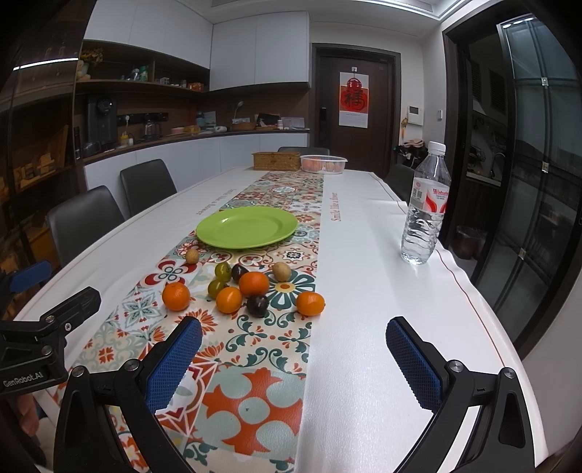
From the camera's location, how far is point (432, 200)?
1.014ft

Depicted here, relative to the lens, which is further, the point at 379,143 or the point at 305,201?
the point at 379,143

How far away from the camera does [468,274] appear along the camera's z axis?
57.45 inches

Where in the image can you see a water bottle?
(424, 204)

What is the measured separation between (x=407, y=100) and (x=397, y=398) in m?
2.63

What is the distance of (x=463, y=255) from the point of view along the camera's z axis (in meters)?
1.69

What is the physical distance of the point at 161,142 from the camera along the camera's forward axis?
1.19m

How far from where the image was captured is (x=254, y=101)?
6.565 ft

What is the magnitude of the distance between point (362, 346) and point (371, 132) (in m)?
2.56

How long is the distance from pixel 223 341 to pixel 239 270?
113 mm

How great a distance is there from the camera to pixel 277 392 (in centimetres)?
18.0

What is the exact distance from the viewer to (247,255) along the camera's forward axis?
0.40m

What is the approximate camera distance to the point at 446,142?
4.756 ft

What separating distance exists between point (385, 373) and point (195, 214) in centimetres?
59.1

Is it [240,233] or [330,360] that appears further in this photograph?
[240,233]

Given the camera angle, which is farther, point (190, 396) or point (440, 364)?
point (190, 396)

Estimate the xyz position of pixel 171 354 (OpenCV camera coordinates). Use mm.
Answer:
(-51, 43, 75)

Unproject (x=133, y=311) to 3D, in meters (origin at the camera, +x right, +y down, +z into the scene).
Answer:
(-0.232, 0.087, 0.254)

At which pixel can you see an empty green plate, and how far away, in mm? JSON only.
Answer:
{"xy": [247, 227], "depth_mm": 487}
